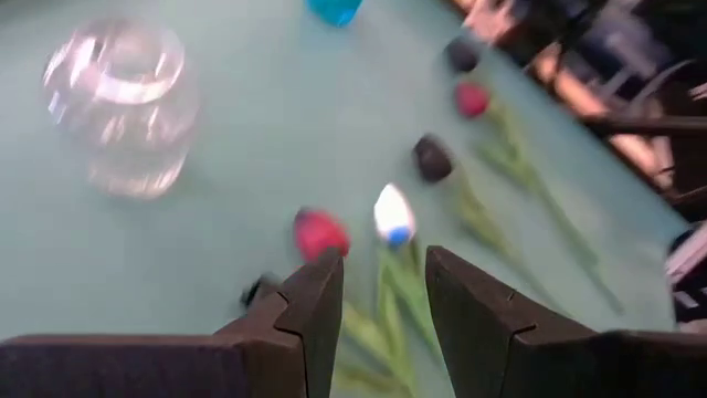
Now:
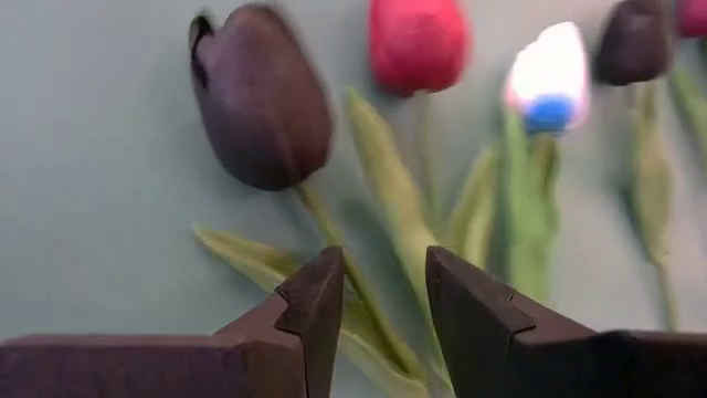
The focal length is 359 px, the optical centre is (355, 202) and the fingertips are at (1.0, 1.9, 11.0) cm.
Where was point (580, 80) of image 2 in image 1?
[405, 214]
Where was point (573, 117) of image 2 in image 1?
[410, 233]
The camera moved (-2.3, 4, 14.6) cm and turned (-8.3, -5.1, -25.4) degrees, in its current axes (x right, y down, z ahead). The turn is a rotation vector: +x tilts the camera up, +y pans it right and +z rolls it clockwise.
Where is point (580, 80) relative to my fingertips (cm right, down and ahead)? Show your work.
In image 1: (405, 214)
Lens distortion: small
With the camera's turn undone = (405, 214) rotated by (8.3, 5.1, 25.4) degrees = (438, 191)
Parallax in x = 438 - 580 = -142 px
Pixels from centre = 438 - 355 = 83 px
Depth = (focal length * move right - pixels from centre * move ahead) / parallax = (359 * (-2.3) - 83 * 14.6) / (-142) = (-825.7 - 1211.8) / (-142) = -2037.5 / (-142) = 14.3 cm
Right of the camera = (x - centre x) * depth / focal length = (580 - 355) * 14.3 / 359 = 9.0 cm
Down from the camera = (y - centre y) * depth / focal length = (80 - 202) * 14.3 / 359 = -4.9 cm
From the fingertips = (right, down, depth) - fingertips = (9.0, -4.9, 14.3) - (1.0, 1.9, 11.0) = (8.0, -6.8, 3.3) cm
Is that point where the fingertips would close? no
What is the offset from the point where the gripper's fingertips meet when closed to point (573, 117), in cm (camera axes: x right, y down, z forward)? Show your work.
In image 1: (410, 233)
Lens distortion: small
With the camera's turn undone = (410, 233) rotated by (8.3, 5.1, 25.4) degrees = (434, 210)
Parallax in x = 434 - 573 = -139 px
Pixels from centre = 434 - 355 = 79 px
Depth = (focal length * move right - pixels from centre * move ahead) / parallax = (359 * (-2.3) - 79 * 14.6) / (-139) = (-825.7 - 1153.4) / (-139) = -1979.1 / (-139) = 14.2 cm
Right of the camera = (x - centre x) * depth / focal length = (573 - 355) * 14.2 / 359 = 8.6 cm
Down from the camera = (y - centre y) * depth / focal length = (117 - 202) * 14.2 / 359 = -3.4 cm
From the fingertips = (right, down, depth) - fingertips = (8.6, -3.4, 14.2) - (1.0, 1.9, 11.0) = (7.6, -5.3, 3.2) cm
Is that point where the fingertips would close? no
